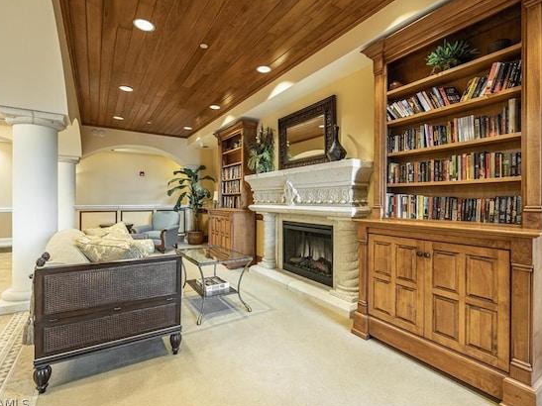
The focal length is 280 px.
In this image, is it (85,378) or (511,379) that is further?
(85,378)

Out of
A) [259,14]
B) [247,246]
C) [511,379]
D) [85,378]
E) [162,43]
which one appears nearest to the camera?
[511,379]

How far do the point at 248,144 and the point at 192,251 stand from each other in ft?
7.28

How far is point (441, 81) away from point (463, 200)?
99cm

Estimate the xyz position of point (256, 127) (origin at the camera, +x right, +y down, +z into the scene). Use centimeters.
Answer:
(-27, -137, 510)

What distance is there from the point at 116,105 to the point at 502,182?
5.60m

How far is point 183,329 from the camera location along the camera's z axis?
8.87 ft

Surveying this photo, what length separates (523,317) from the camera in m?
1.57

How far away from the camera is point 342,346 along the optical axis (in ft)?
7.73

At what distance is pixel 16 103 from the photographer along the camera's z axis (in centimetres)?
297

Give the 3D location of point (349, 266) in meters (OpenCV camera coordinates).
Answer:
(0.87, 0.71, 3.14)

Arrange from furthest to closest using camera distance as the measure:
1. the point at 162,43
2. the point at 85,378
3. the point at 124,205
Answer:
the point at 124,205 → the point at 162,43 → the point at 85,378

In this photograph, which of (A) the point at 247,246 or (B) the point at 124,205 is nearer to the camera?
(A) the point at 247,246

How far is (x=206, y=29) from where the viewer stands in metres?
2.72

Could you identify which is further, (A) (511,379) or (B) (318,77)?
(B) (318,77)

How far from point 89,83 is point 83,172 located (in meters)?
4.85

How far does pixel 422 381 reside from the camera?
189cm

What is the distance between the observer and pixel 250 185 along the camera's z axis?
4966mm

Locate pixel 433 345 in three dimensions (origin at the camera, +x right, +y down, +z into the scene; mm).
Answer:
(1157, 1011, 2001)

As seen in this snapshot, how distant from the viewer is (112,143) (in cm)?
670

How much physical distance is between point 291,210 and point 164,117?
3592 mm

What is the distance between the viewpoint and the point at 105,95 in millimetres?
4580

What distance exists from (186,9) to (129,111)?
357 cm
